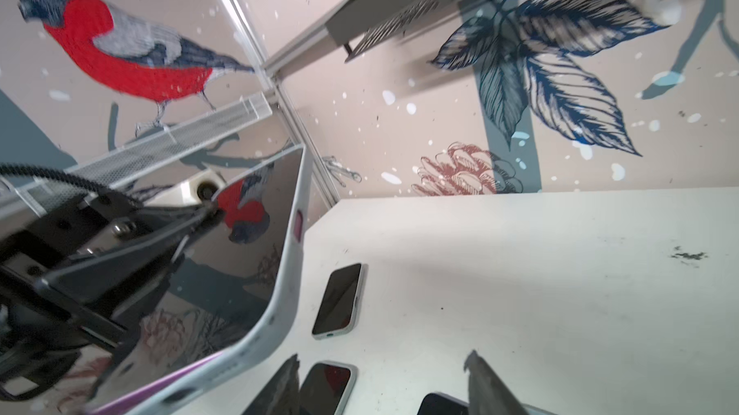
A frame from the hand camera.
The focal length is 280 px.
sideways alignment to the phone seen at (335, 321): left by 0.081 m
forward distance from the fingertips along the approach axis to the phone seen at (335, 321): 0.265 m
